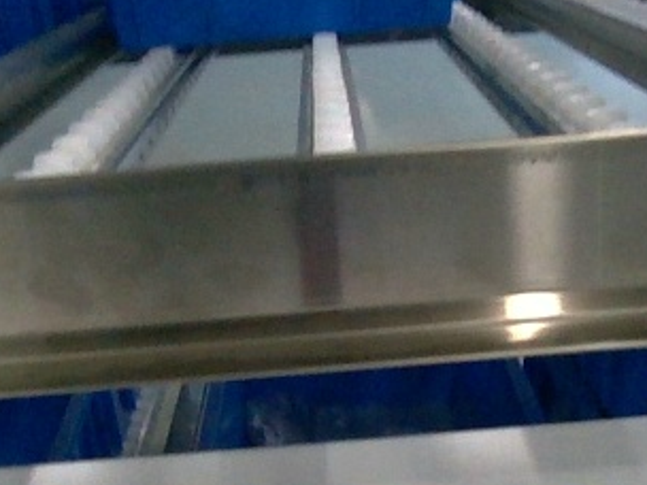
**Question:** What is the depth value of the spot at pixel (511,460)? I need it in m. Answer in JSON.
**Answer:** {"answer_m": 0.425}

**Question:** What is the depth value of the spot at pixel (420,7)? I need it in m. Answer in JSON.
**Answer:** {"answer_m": 0.836}

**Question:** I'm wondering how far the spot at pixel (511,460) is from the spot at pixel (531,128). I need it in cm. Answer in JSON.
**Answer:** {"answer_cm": 24.1}

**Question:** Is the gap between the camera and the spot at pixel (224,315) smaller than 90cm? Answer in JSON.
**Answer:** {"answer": true}

